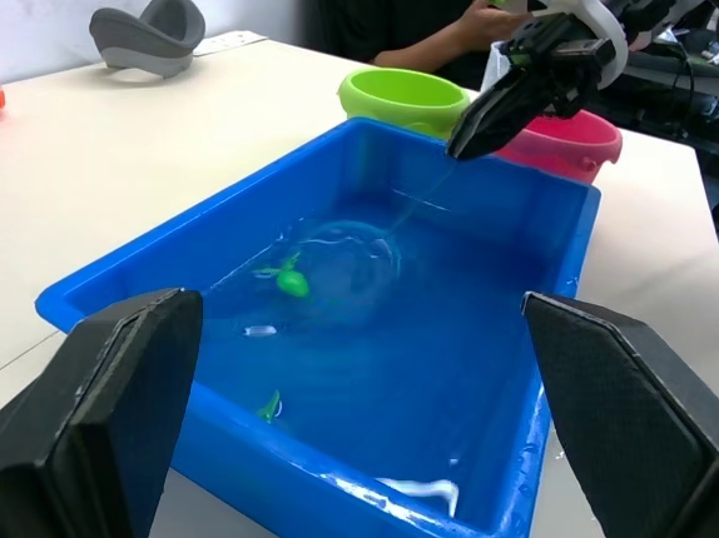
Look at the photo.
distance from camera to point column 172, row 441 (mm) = 79
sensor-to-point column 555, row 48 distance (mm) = 282
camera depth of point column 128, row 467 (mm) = 60
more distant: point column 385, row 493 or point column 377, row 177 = point column 377, row 177
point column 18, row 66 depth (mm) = 591
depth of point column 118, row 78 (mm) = 642
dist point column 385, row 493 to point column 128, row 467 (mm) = 96
